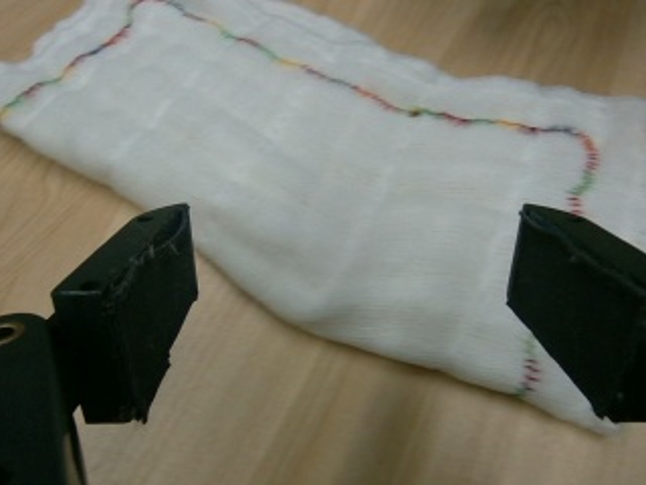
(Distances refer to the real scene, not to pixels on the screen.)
Please estimate how far the point at x=154, y=300 lies from the point at x=398, y=182.
Approximately 0.122 m
The point at x=154, y=300 — depth?
Approximately 0.078 m
Estimate how far from the lens the point at x=457, y=243 is.
Approximately 0.163 m
Camera distance of the point at x=398, y=182?
Approximately 0.178 m
